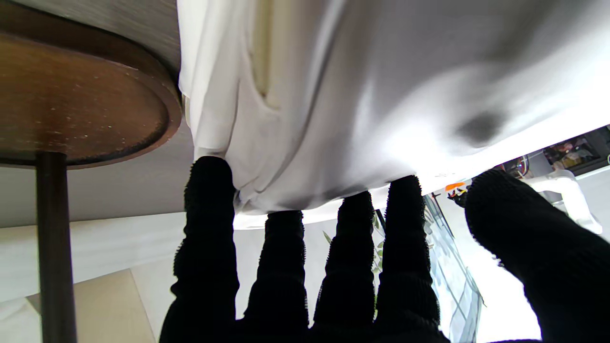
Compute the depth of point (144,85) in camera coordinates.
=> 12.5 centimeters
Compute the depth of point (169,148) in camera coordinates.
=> 21.6 centimeters
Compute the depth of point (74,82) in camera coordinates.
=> 11.0 centimeters
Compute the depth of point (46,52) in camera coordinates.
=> 9.4 centimeters
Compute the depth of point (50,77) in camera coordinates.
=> 10.4 centimeters
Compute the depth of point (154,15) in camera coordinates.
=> 10.9 centimeters
